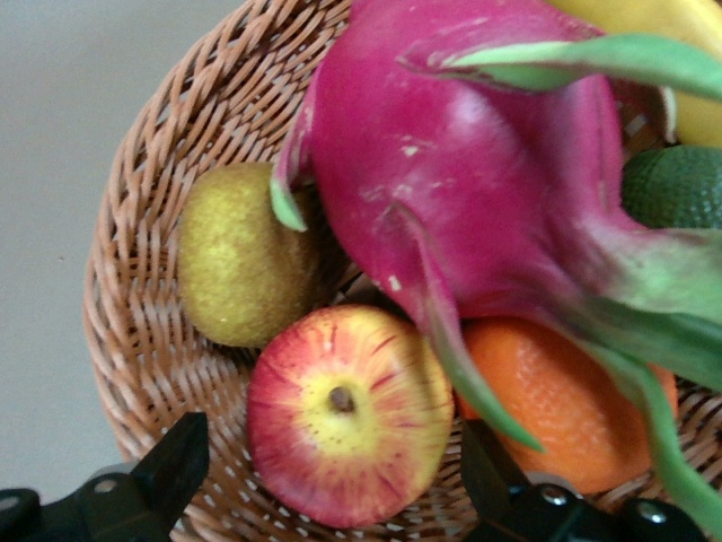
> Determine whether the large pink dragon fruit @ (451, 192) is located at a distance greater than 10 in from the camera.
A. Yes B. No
B. No
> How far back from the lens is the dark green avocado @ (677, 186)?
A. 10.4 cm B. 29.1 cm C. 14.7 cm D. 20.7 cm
C. 14.7 cm
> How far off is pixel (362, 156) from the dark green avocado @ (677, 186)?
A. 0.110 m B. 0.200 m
A. 0.110 m
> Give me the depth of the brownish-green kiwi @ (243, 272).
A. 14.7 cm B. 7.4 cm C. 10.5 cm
A. 14.7 cm
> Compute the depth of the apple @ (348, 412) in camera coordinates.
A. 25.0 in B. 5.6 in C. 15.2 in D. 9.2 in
B. 5.6 in
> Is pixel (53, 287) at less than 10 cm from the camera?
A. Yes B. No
B. No
